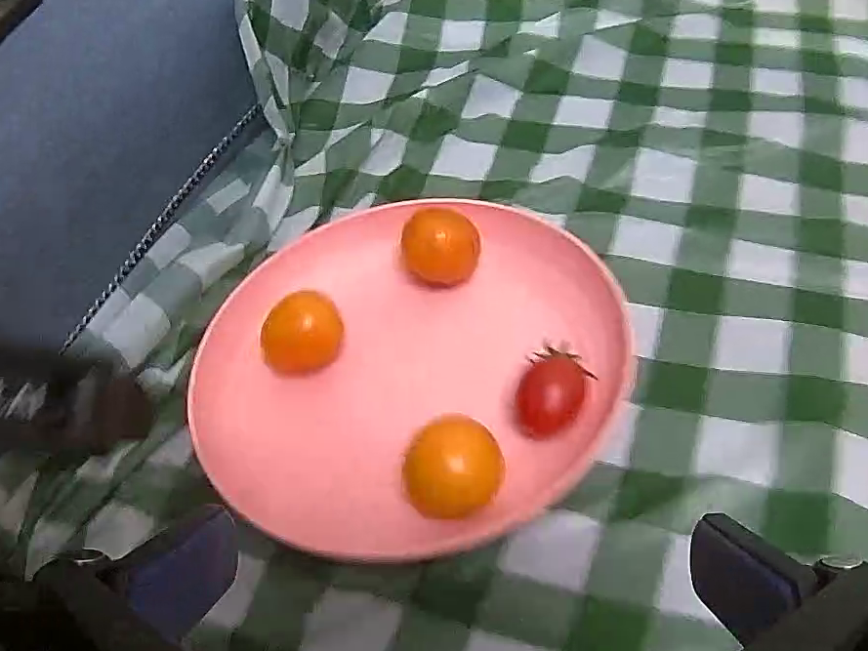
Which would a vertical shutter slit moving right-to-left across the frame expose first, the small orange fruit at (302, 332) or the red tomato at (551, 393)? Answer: The red tomato
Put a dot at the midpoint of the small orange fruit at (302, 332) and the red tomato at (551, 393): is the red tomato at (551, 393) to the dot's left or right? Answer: Right
